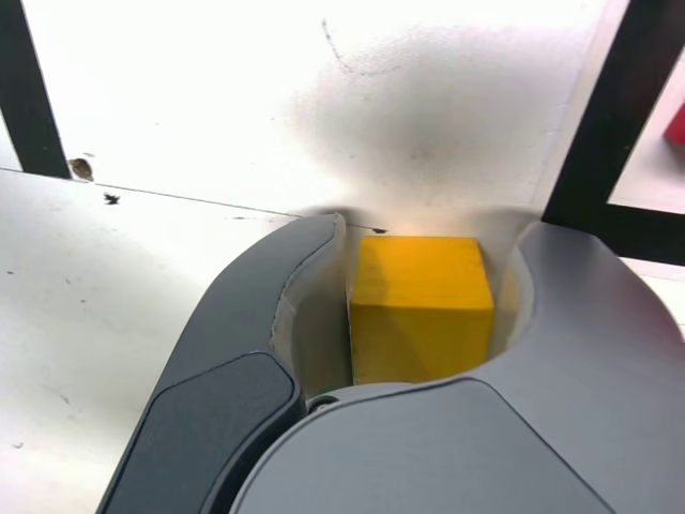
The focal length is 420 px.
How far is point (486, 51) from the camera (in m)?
0.12
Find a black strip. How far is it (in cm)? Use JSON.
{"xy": [25, 104], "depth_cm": 14.2}
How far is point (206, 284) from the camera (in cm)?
17.4
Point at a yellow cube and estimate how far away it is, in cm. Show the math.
Position in the image: (422, 300)
Endpoints: (351, 310), (492, 310)
Span in pixels = 492 − 351 = 141 px
Physical span ≈ 3.9 cm
Distance from the camera = focal length × physical span / span in pixels = 420 × 3.9 / 141 = 11.6 cm
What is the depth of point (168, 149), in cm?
14.4
